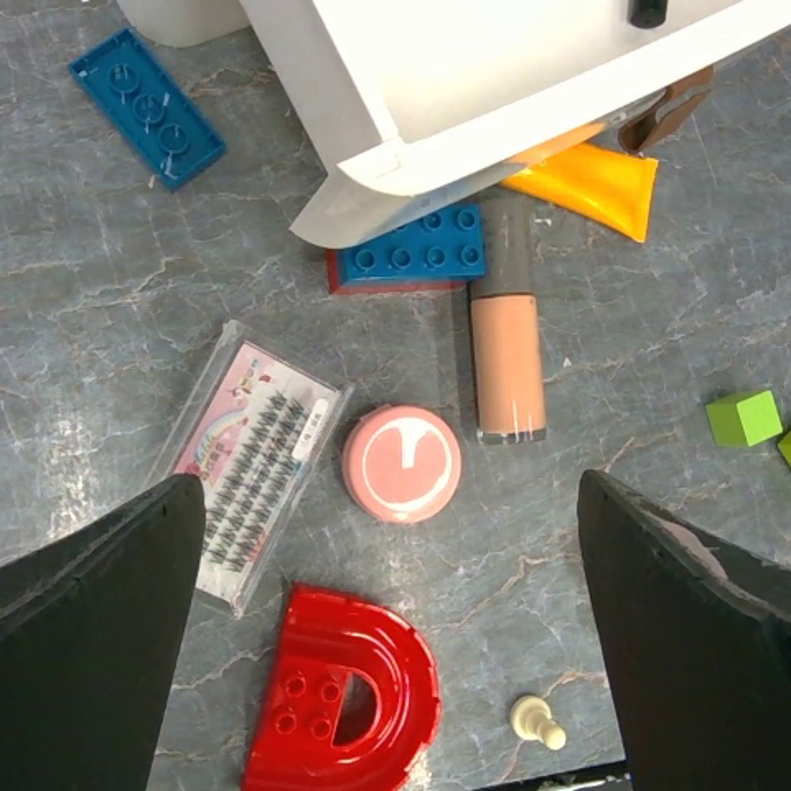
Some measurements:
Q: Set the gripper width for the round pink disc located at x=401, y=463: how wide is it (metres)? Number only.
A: 0.057
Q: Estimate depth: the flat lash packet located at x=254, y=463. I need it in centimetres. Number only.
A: 32.4
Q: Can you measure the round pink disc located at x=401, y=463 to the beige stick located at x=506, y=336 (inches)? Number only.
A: 3.0
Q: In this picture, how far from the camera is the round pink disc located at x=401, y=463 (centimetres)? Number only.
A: 32.8
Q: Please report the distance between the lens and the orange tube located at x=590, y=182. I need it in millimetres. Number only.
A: 363
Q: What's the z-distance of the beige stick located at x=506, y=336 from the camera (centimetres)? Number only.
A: 33.4
